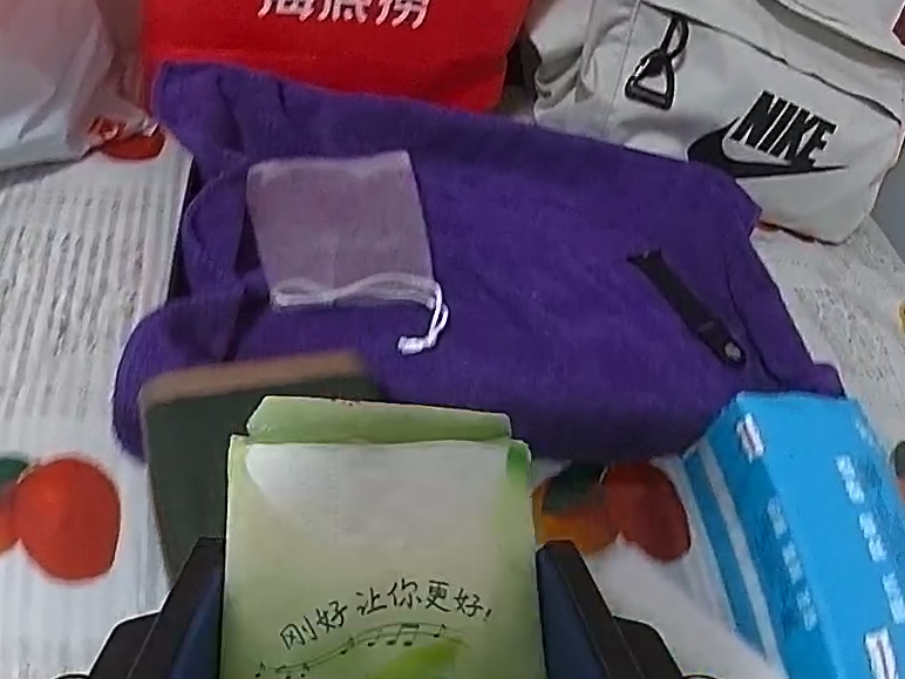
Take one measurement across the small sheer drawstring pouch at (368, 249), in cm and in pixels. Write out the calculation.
Physical size ≈ 8.4 cm
Endpoints: (265, 276), (428, 235)
Apparent size = √((428 - 265)² + (276 - 235)²) = 168 px
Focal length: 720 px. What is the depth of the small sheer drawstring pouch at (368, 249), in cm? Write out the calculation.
Distance = focal length × physical size / apparent size = 720 × 8.4 / 168 = 36.0 cm
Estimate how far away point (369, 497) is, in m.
0.111
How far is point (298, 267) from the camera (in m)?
0.334
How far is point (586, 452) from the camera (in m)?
0.313
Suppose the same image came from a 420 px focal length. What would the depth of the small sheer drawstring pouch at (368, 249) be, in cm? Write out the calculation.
Distance = focal length × physical size / apparent size = 420 × 8.4 / 168 = 21.0 cm
